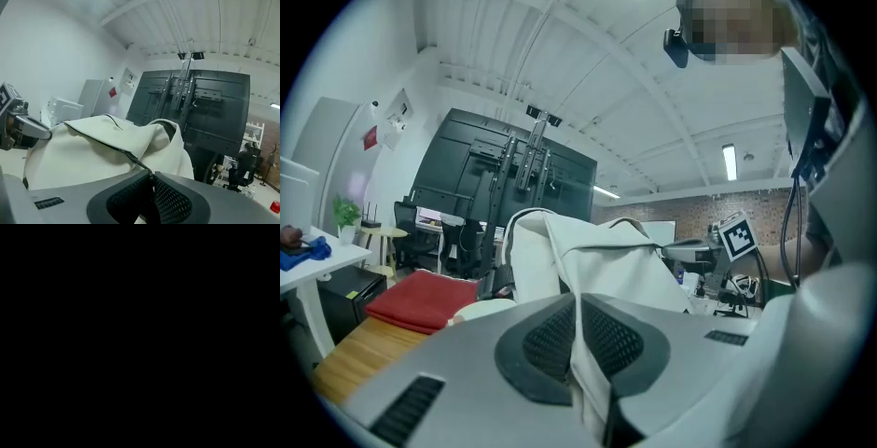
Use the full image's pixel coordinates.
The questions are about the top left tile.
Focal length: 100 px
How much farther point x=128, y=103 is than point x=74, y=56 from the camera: 1.04m.
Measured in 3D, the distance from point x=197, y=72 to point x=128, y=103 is 2.04m.
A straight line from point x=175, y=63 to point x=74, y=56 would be 2.53m long.
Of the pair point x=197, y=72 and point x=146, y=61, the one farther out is point x=146, y=61.
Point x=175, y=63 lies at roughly 2.63m from the camera.
